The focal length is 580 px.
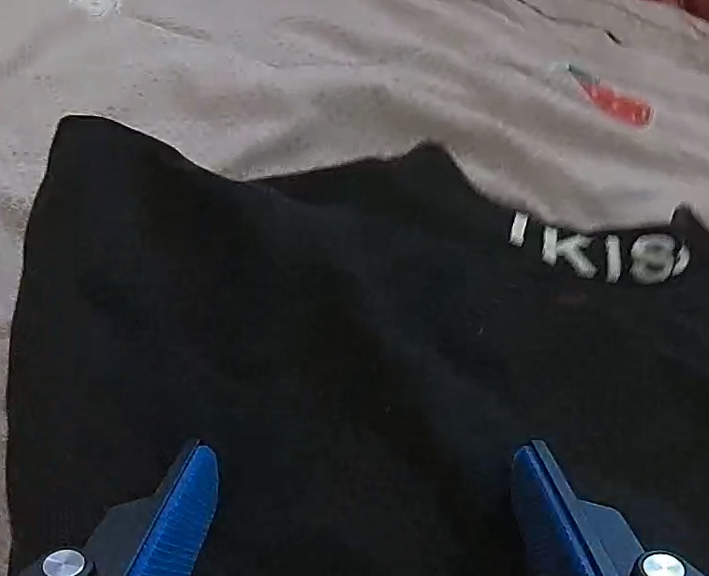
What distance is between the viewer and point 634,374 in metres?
0.153

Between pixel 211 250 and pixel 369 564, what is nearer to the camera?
pixel 369 564

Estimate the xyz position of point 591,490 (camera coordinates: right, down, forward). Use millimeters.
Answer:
(60, 51, 131)

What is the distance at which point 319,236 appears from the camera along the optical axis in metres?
0.154

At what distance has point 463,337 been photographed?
0.150 metres

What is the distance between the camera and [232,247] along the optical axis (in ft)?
0.493

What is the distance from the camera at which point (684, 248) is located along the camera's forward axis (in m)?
0.225

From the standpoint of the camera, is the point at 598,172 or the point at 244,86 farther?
the point at 598,172

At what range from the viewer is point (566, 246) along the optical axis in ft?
0.691

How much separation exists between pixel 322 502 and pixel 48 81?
0.754 ft

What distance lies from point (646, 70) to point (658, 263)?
24.1 cm

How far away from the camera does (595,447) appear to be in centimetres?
13.9

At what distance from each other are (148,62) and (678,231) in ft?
0.847

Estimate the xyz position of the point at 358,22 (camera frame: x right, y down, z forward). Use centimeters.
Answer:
(0.2, -15.4, 31.0)

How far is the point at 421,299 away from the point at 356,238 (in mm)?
25

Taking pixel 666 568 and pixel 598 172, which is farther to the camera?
pixel 598 172

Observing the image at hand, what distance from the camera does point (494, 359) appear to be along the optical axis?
0.149m

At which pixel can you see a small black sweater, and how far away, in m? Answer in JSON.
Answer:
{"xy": [362, 326], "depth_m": 0.142}
